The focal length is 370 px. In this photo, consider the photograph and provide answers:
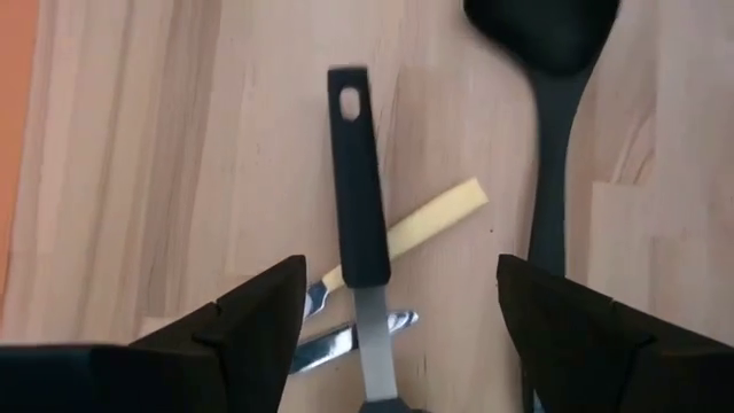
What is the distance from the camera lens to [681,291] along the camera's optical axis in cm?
25.5

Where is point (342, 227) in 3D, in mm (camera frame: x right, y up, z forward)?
(-15, -10, 201)

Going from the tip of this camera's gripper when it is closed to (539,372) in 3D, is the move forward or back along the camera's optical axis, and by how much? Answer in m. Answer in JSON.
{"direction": "back", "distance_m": 0.025}

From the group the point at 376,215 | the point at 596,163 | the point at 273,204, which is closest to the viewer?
the point at 376,215

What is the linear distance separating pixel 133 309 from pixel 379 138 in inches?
6.81

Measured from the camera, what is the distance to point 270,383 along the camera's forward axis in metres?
0.079

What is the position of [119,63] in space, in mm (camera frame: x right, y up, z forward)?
(-145, 85, 213)

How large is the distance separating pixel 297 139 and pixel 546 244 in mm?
163

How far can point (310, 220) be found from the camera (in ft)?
0.732

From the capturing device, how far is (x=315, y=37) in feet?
0.752

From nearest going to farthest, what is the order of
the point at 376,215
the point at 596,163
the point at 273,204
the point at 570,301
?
1. the point at 570,301
2. the point at 376,215
3. the point at 273,204
4. the point at 596,163

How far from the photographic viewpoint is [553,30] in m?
0.221

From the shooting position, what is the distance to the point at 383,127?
0.232 metres

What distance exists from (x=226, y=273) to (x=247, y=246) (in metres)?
0.020

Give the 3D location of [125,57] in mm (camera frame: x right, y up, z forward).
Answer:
(-142, 88, 213)

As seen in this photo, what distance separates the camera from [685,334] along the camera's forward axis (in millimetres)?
61

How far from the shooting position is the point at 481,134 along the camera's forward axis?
240mm

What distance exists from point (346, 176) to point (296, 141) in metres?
0.048

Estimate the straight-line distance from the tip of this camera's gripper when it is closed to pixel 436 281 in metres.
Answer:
0.128

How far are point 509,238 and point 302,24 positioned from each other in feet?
0.615

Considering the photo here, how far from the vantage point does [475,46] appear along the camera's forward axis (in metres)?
0.243

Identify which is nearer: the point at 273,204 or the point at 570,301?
the point at 570,301

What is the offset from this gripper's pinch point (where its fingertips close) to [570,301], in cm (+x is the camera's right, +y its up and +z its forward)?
(3.0, 0.1, -3.7)

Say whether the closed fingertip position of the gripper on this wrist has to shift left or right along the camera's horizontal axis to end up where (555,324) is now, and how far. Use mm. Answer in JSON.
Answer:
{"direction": "right", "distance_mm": 29}

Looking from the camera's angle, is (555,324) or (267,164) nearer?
(555,324)

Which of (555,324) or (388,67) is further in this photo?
(388,67)

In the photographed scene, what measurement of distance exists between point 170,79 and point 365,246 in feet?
0.493
